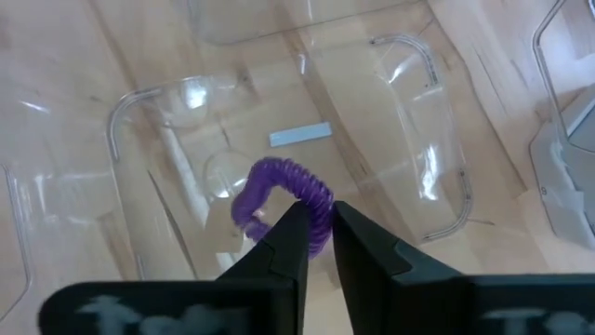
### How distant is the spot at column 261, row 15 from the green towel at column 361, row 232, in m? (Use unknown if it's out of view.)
unknown

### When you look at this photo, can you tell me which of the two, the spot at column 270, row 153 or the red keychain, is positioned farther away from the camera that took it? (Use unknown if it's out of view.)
unknown

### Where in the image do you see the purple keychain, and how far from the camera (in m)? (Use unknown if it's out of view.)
column 276, row 171, 0.112 metres

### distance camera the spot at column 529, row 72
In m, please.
0.222 metres

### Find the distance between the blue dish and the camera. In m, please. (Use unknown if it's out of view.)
unknown

